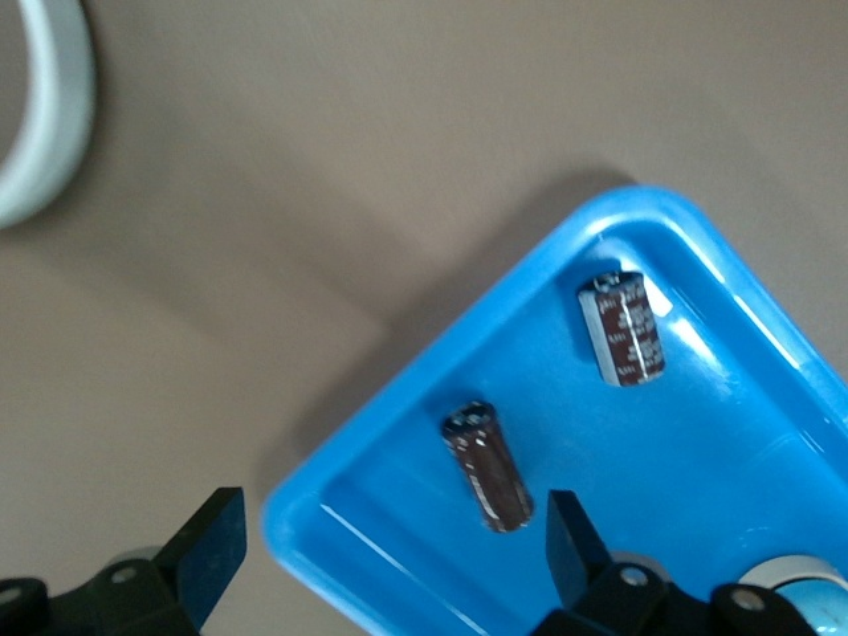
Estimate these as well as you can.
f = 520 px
What distance separates the white C-shaped clamp from the camera? In mm, please.
=> roughly 214 mm
What distance separates the tray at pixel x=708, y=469 from the camera? In mm, please.
=> roughly 275 mm
What distance separates the dark cylindrical capacitor at pixel x=472, y=433 from the camera? In mm, please.
=> roughly 243 mm
State the lateral offset of the white C-shaped clamp with respect to the gripper tips. In mm, please.
=> left: 148 mm
Is the tray to the gripper's left or to its right?
=> right
Compared with the jaws, is the dark cylindrical capacitor at pixel x=472, y=433 on the left or the right?
=> right
Homework: in the wrist camera image, how far above or below the gripper axis is the dark cylindrical capacitor at pixel x=472, y=433? In mm, please.
=> up: 3 mm
